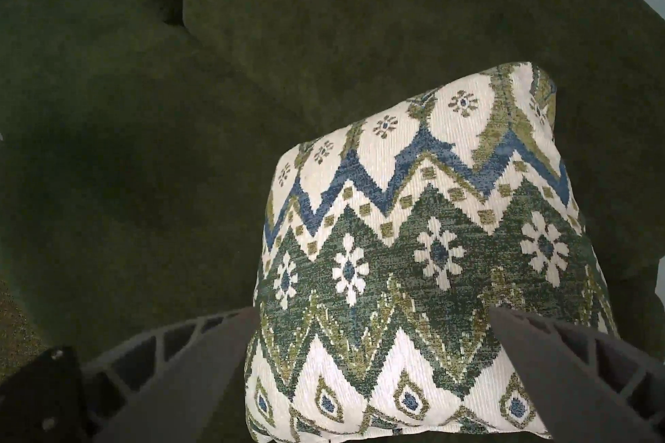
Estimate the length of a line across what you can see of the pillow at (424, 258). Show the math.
Actual size ≈ 33.9 cm
Edge pixels: (416, 96), (434, 430)
Apparent size = sqrt((434 - 416)^2 + (430 - 96)^2) = 334 px
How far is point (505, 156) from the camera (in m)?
0.295
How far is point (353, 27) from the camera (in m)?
0.458
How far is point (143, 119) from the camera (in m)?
0.533
